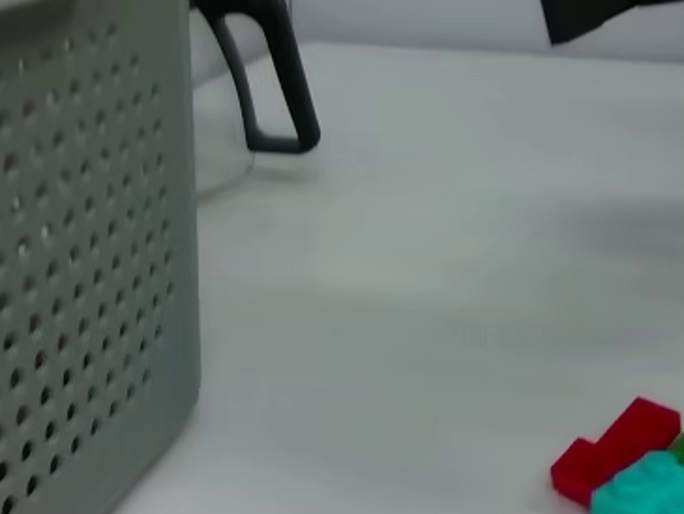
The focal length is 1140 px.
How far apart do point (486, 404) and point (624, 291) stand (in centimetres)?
11.7

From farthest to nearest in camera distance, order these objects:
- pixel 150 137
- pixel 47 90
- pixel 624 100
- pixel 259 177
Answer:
pixel 624 100, pixel 259 177, pixel 150 137, pixel 47 90

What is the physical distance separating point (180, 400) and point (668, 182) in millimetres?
344

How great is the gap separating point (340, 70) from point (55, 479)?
612mm

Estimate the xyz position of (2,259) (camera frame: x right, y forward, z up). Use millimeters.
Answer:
(-80, 266, -1)

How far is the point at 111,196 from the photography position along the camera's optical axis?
0.311m

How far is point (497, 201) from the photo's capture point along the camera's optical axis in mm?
596

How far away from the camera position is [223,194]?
614 millimetres

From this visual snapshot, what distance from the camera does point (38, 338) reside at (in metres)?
0.283

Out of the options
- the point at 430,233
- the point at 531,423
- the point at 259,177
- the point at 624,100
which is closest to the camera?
the point at 531,423

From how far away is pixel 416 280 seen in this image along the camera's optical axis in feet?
1.652

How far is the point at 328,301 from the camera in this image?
0.486 meters

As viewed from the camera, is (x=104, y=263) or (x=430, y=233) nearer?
(x=104, y=263)

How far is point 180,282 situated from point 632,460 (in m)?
0.150

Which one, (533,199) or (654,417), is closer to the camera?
(654,417)

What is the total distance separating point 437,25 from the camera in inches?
37.55

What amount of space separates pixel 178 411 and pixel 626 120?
0.445m

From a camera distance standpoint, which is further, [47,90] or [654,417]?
[654,417]

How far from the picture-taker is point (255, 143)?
615mm

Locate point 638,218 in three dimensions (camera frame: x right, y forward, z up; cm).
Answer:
(14.6, 57.0, 1.9)

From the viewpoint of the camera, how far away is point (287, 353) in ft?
1.445

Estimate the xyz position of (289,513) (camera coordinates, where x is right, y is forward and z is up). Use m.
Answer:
(-0.016, 0.343, -0.078)

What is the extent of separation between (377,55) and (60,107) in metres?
0.651
